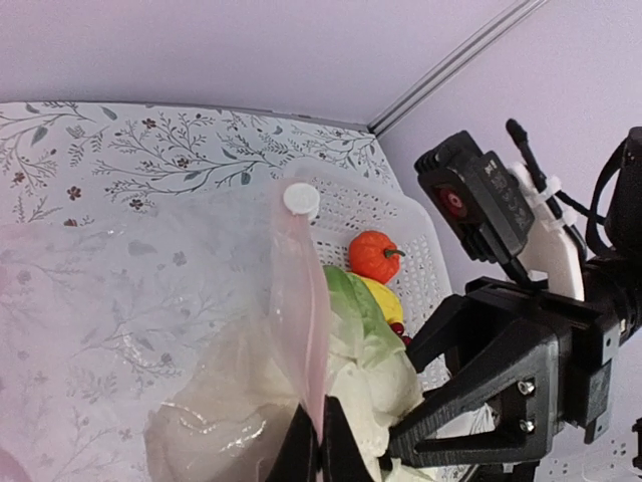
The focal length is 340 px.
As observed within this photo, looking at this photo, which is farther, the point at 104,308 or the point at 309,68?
the point at 309,68

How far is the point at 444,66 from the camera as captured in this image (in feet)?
2.058

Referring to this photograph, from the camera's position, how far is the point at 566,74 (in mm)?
468

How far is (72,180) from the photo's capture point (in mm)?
309

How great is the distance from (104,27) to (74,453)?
0.438 meters

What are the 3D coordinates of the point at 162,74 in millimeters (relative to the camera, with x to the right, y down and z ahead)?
(-212, -221, 399)

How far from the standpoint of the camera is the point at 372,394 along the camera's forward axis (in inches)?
4.56

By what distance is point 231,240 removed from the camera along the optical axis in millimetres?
408

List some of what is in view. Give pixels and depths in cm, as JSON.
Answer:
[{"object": "green leaf", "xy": [380, 400], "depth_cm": 11.7}]

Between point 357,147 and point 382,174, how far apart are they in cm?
7.6

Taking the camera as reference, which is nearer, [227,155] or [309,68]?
[227,155]

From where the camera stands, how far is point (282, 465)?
0.060m

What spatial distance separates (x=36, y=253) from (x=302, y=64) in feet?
1.506

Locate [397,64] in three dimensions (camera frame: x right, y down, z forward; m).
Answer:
(0.155, -0.333, 0.594)

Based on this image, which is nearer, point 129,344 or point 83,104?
point 129,344

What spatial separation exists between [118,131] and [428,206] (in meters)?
0.611

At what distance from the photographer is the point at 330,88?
23.38 inches

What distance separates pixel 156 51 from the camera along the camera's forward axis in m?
0.361
